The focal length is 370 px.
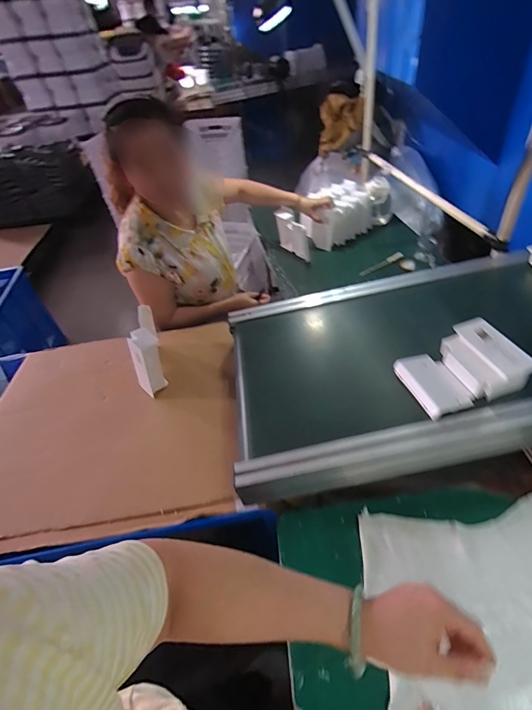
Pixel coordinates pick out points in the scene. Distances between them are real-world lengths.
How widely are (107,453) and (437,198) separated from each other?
52.16 inches

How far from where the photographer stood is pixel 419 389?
64.0 cm

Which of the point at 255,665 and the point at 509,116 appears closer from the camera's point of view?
the point at 255,665

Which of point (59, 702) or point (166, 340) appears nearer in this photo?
point (59, 702)

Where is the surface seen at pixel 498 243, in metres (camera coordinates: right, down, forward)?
(0.637, -0.300, 0.946)

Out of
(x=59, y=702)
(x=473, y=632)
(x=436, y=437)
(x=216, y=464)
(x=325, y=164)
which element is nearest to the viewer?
(x=59, y=702)

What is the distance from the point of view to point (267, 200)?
4.381 feet

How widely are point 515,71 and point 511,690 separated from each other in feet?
5.52

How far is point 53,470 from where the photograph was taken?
0.79 metres

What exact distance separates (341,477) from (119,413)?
53.7 centimetres

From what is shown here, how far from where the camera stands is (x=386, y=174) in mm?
1417

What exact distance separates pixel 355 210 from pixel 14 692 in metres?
1.41

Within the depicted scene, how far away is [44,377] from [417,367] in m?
0.91

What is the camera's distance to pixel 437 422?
58.8 centimetres

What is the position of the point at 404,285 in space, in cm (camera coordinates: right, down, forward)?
(35.4, -17.2, 89.1)

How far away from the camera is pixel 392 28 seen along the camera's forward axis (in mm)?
1356

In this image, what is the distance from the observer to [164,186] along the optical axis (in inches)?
37.40

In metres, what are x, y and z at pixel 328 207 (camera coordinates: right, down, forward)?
(0.237, -0.523, 1.308)

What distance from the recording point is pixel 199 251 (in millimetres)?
1094

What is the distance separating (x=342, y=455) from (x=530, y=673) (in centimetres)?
37.8

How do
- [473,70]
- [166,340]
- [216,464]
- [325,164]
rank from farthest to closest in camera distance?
[325,164], [473,70], [166,340], [216,464]

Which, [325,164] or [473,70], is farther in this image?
[325,164]

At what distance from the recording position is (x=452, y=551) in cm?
58.1
